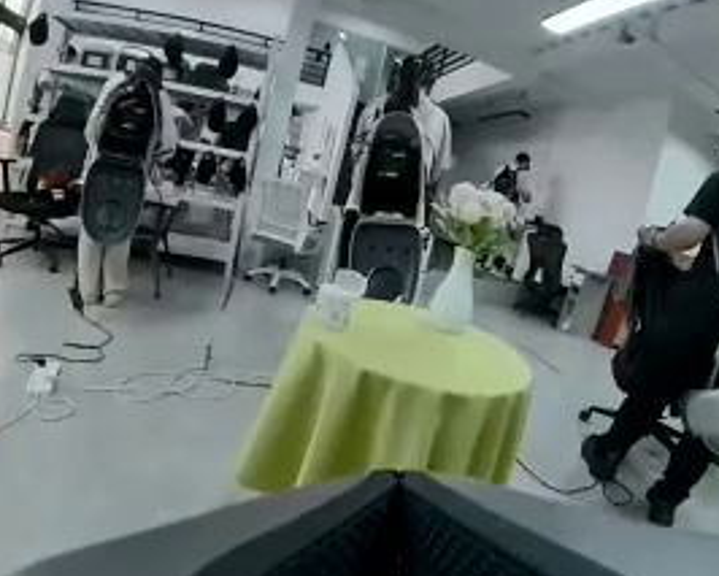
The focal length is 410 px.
What's the depth of the green cloth at pixel (390, 396) in this frame, in meters? Just the number.
Answer:
0.6
Which is at less depth: the small white container at pixel (341, 304) or point (112, 52)?
Answer:
small white container at pixel (341, 304)
Find the depth of point (493, 63). Measure in meters. Just the number.
Answer:
3.8
How much deeper does point (471, 125) sit in the image than point (44, 509), in meters? Just the number.
Answer:
5.8
Distance, the small white container at pixel (341, 304) to the green cloth at pixel (390, 396), in meters? Just the number.
Answer:
0.2
Quick one: depth of point (639, 196), in meters? Just the number.
Answer:
3.7
Range to point (131, 315), in meters? Just the number.
Answer:
2.1
Give the depth of point (614, 152) relative to the camera. Measure in meters. Just the number.
Answer:
4.0
